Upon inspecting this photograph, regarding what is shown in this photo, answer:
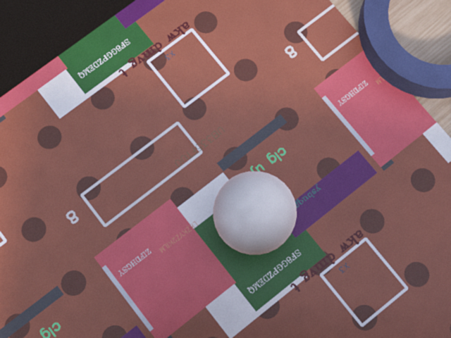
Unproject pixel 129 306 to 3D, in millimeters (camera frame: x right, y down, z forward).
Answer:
(-67, 96, 551)

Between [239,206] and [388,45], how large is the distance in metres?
0.167

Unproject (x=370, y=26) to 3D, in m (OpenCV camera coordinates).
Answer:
(0.105, -0.103, 0.571)

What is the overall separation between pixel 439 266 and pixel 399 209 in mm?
49

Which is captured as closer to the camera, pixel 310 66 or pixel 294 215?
pixel 294 215

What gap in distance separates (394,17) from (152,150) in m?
0.209

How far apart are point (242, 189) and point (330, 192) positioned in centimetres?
8.4

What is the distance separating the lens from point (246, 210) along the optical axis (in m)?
0.509

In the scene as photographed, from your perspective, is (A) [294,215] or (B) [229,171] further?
(B) [229,171]

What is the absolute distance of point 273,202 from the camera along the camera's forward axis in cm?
51.2

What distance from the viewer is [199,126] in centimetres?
57.9

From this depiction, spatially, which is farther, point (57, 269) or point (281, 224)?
point (57, 269)

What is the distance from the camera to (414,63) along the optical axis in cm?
56.5

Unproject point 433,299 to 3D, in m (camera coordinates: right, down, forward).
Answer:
(0.145, 0.091, 0.553)

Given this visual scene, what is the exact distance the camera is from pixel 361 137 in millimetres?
578

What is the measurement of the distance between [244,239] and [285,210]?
0.107 ft

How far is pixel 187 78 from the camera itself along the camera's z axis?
0.587 m

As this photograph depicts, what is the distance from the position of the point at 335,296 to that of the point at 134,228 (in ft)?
0.489

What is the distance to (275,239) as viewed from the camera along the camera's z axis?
20.36 inches

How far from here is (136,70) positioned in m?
0.588

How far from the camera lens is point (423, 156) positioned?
0.575 m
